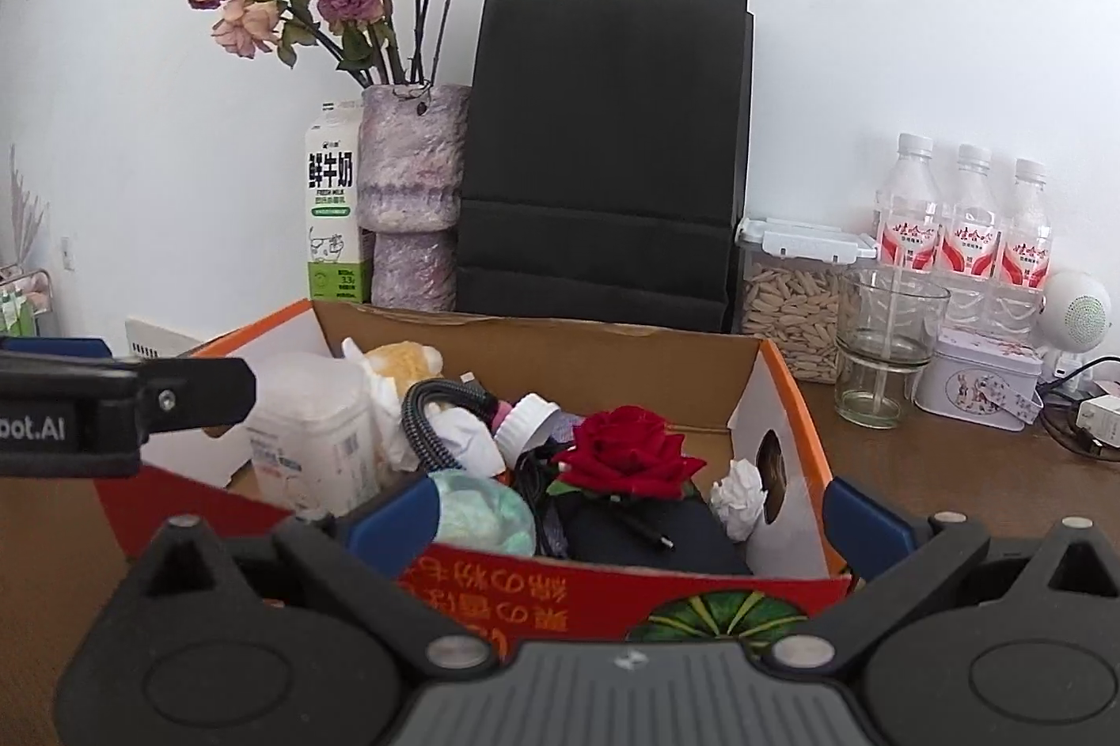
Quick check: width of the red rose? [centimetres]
5.2
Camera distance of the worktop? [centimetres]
34.6
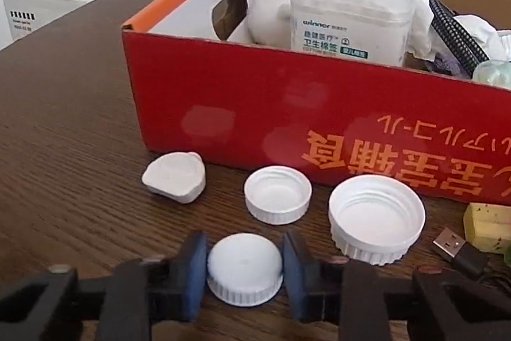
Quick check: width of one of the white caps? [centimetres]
3.0
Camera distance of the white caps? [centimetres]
19.1
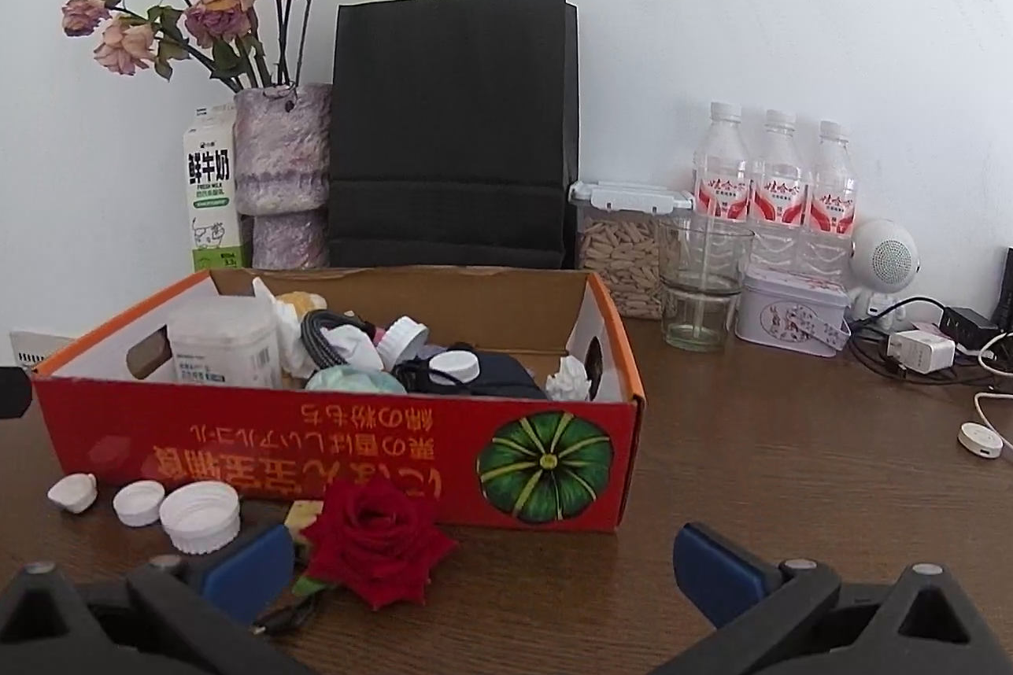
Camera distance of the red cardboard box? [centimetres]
25.9
